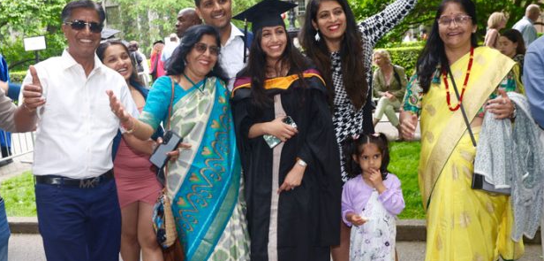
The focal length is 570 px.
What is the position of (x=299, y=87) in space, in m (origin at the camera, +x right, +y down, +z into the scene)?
(0.17, -0.26, 3.44)

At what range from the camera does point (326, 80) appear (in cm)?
363

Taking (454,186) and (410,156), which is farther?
(410,156)

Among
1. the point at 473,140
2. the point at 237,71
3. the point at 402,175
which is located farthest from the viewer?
the point at 402,175

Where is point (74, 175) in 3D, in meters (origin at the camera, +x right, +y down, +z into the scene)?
(-1.10, 0.25, 3.16)

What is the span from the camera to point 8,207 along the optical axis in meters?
7.31

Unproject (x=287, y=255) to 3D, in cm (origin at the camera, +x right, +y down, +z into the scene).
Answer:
(9, 76, 348)

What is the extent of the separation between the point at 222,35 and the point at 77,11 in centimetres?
128

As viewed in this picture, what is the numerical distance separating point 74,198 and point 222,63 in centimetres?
138

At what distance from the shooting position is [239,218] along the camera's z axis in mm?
3521

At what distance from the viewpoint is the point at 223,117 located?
352 cm

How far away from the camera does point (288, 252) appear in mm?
3480

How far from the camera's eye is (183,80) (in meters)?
3.48

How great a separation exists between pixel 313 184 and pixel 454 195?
84cm

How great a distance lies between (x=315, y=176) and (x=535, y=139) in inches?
53.2

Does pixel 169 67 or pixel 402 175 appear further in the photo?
pixel 402 175

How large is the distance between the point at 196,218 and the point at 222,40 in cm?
143

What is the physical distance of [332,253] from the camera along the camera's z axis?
3960 mm

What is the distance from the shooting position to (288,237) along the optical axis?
347 centimetres

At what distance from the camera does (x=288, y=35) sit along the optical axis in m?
3.54

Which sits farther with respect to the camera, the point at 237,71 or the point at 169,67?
the point at 237,71

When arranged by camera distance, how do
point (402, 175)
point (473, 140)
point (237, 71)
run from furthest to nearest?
point (402, 175) > point (237, 71) > point (473, 140)

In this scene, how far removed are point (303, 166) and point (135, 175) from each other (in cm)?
133
